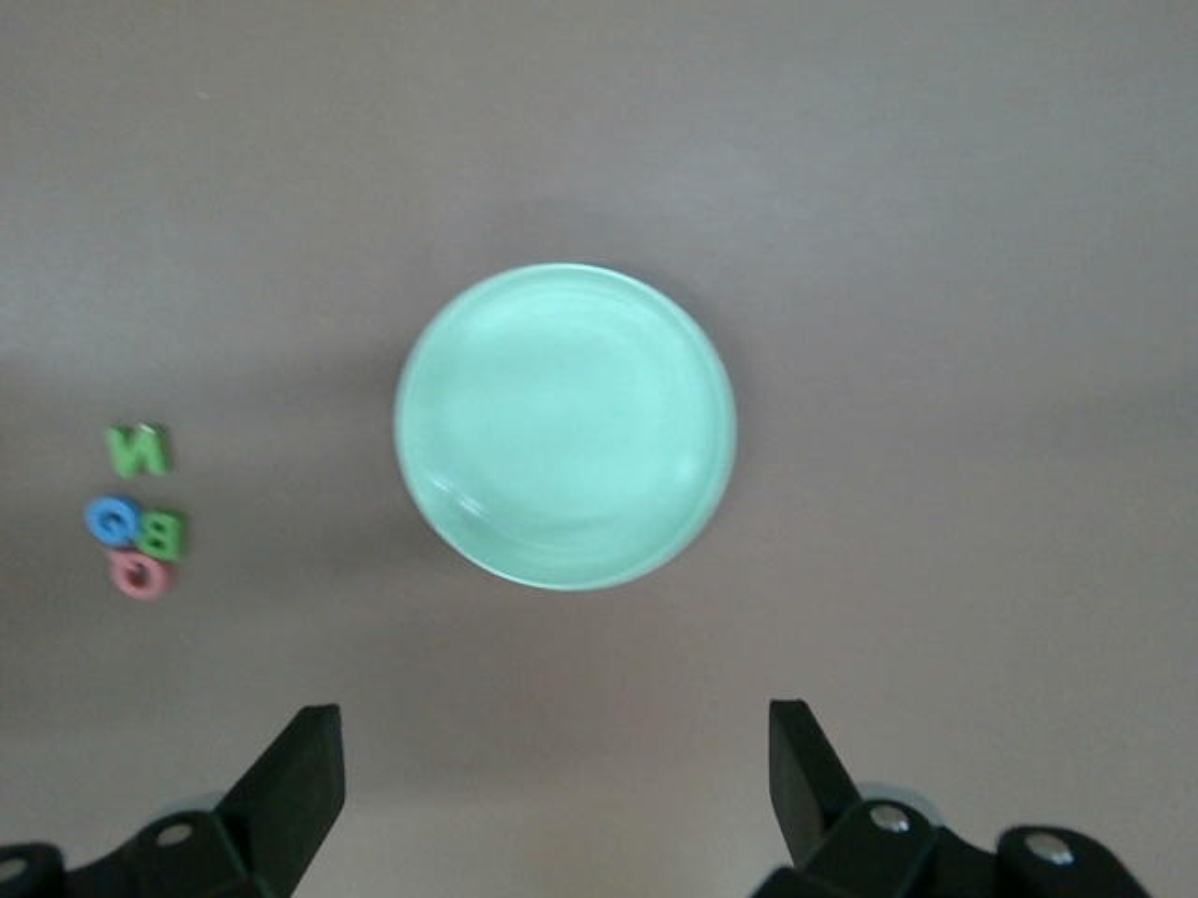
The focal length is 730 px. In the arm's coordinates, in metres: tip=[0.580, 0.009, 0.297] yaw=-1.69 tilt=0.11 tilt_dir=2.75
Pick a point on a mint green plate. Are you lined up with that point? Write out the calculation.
Mint green plate: pixel (566, 427)
Where the gripper would land: (595, 440)
Offset right in the image ≈ -0.018 m
Offset up in the image ≈ 0.009 m
Image right, in the arm's axes = (cos(yaw), sin(yaw)) = (cos(-1.69), sin(-1.69)) = (-0.119, -0.993)
Image up, in the arm's axes = (-sin(yaw), cos(yaw)) = (0.993, -0.119)
Move = offset right · image right + offset up · image up = -0.018 · (-0.119, -0.993) + 0.009 · (0.993, -0.119) = (0.011, 0.017) m
Target = tip + move = (0.580, 0.009) + (0.011, 0.017) = (0.591, 0.026) m
Distance to move = √(0.011² + 0.017²) = 0.02025 m
Lined up (within 0.02 m)? 0.02025 ≥ 0.02, so no
